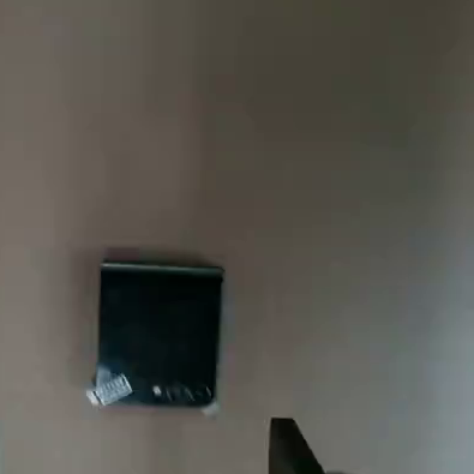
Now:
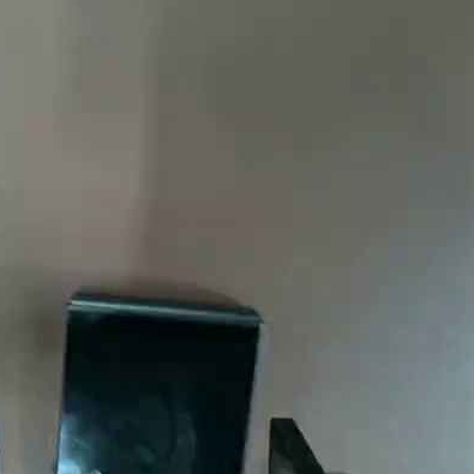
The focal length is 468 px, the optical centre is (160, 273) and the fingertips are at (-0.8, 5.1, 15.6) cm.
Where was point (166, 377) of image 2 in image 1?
[165, 311]
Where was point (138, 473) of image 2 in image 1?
[149, 375]
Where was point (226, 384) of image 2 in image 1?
[203, 314]
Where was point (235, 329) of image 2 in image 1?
[207, 279]
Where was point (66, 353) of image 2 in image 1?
[100, 297]
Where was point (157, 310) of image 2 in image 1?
[158, 268]
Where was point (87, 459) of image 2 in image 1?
[115, 366]
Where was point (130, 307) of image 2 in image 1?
[141, 266]
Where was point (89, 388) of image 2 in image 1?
[116, 320]
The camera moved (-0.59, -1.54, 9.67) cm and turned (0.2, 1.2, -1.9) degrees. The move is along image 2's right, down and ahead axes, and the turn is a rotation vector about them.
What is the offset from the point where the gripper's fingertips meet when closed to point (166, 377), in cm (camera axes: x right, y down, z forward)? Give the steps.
In image 1: (165, 311)
Lens distortion: small
Corrected for the turn = (165, 311) rotated by (-0.2, -1.2, 1.9) degrees = (154, 313)
Parallax in y = 313 - 377 = -64 px
Pixels from centre = 313 - 273 = 40 px
Depth = (focal length × move down - pixels from centre × move ahead) / parallax = (468 × (-1.54) - 40 × 9.67) / (-64) = (-720.72 - 386.8) / (-64) = -1107.52 / (-64) = 17.3 cm
Right of the camera = (x - centre x) × depth / focal length = (166 - 160) × 17.3 / 468 = 0.2 cm
Down from the camera = (y - centre y) × depth / focal length = (377 - 273) × 17.3 / 468 = 3.8 cm
Offset = (right, down, depth) - fingertips = (0.2, 3.8, 17.3) - (-0.8, 5.1, 15.6) = (1.0, -1.3, 1.7) cm
Between the fingers? no
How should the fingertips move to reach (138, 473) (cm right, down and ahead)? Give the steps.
In image 1: (149, 375)
Lens distortion: small
Corrected for the turn = (149, 375) rotated by (-0.2, -1.2, 1.9) degrees = (136, 376)
Parallax in y = 376 - 473 = -97 px
Pixels from centre = 376 - 273 = 103 px
Depth = (focal length × move down - pixels from centre × move ahead) / parallax = (468 × (-1.54) - 103 × 9.67) / (-97) = (-720.72 - 996.01) / (-97) = -1716.73 / (-97) = 17.7 cm
Right of the camera = (x - centre x) × depth / focal length = (138 - 160) × 17.7 / 468 = -0.8 cm
Down from the camera = (y - centre y) × depth / focal length = (473 - 273) × 17.7 / 468 = 7.6 cm
Offset = (right, down, depth) - fingertips = (-0.8, 7.6, 17.7) - (-0.8, 5.1, 15.6) = (0.0, 2.5, 2.1) cm
Between the fingers? no
